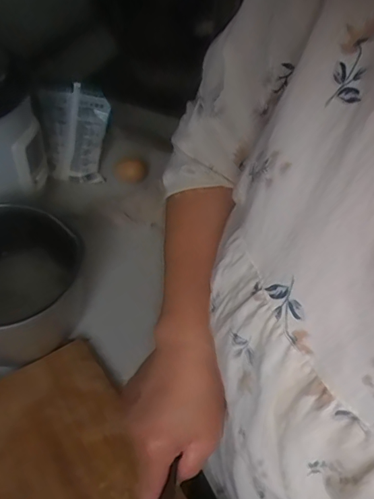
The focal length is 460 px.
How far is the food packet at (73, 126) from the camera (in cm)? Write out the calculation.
Endpoints: (77, 82), (77, 182)
Real span ≈ 15.4 cm
Span in the image = 182 - 82 = 100 px
Depth = focal length * real span / span in the image = 460 * 15.4 / 100 = 70.8 cm
